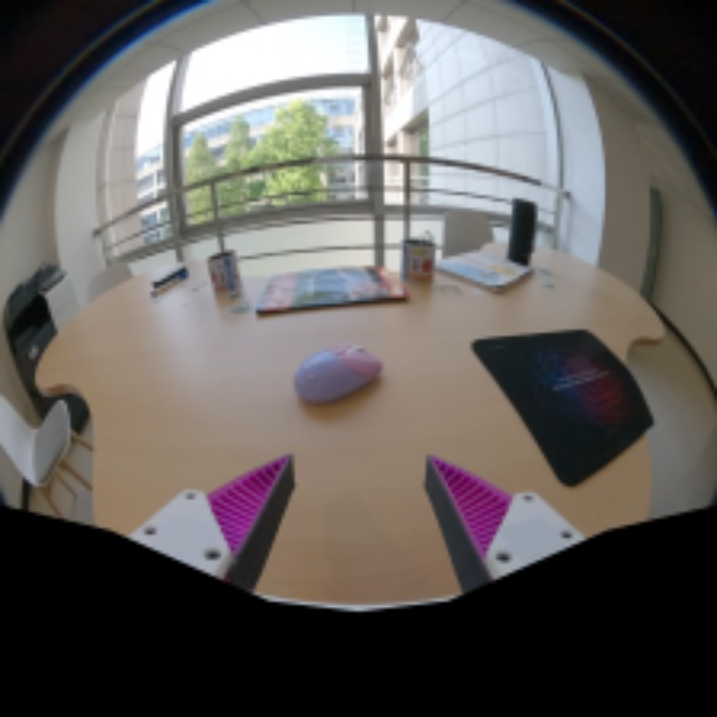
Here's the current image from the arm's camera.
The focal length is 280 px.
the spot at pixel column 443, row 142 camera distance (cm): 149.8
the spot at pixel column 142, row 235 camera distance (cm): 159.5
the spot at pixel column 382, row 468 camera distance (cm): 22.7
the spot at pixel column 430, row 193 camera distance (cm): 163.5
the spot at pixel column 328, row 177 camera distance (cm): 155.7
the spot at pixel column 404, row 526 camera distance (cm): 18.2
